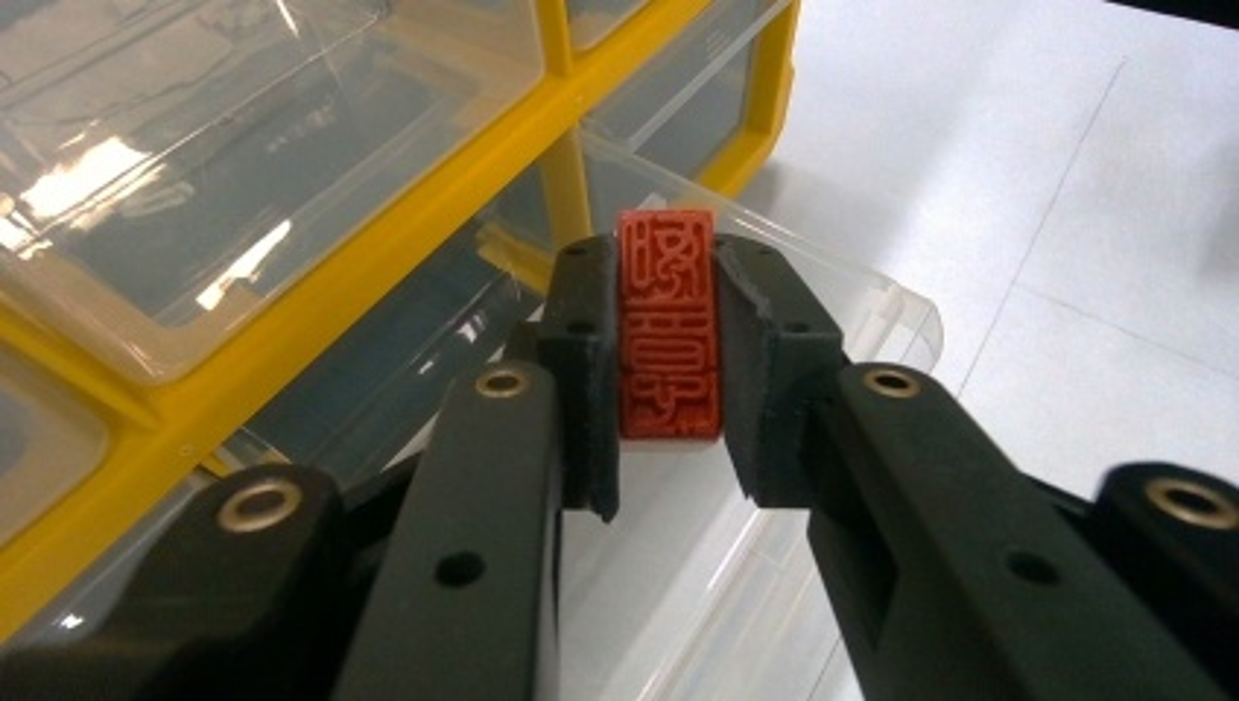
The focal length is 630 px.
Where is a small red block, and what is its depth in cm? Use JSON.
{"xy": [667, 316], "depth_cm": 10.7}
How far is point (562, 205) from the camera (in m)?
0.203
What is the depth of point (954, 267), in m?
0.273
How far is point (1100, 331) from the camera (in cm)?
25.2
